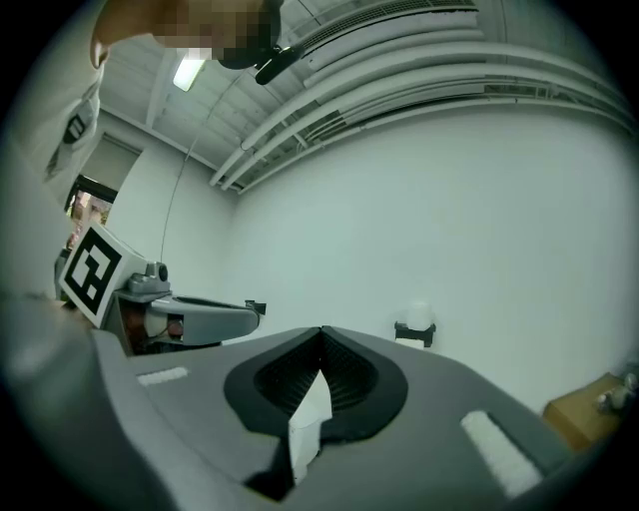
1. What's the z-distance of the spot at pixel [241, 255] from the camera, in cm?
Approx. 160.9 cm
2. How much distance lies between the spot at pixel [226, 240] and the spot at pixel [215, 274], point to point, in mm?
Approx. 537 mm
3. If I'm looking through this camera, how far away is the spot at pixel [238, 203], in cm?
Approx. 216.5 cm
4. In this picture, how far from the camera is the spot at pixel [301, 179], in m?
Approx. 1.365 m
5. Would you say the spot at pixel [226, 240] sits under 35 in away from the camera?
No
